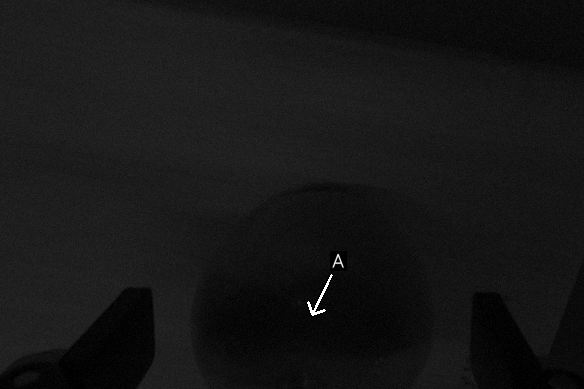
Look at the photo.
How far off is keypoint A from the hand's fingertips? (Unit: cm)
I'd put it at 2.1 centimetres.
